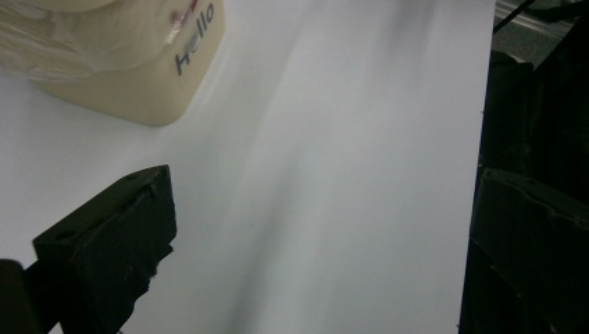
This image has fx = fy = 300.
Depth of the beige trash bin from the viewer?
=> approx. 7.3 inches
